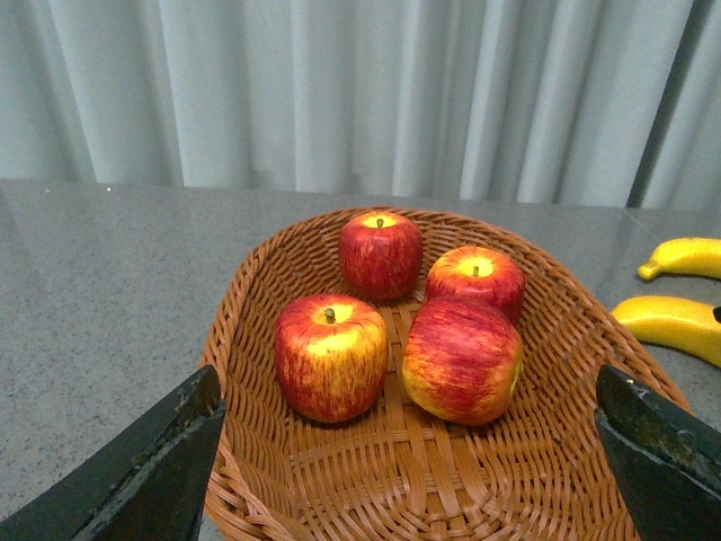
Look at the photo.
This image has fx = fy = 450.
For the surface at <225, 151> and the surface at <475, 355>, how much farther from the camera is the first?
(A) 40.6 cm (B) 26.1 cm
(A)
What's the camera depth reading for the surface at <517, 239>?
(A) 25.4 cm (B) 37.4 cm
(B)
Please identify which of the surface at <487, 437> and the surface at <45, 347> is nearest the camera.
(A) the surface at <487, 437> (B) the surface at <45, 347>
(A)
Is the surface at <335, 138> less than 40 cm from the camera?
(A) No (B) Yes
(A)
